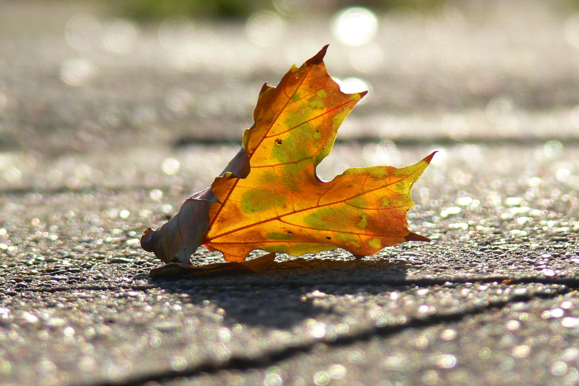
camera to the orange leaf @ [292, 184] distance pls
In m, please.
0.289 m
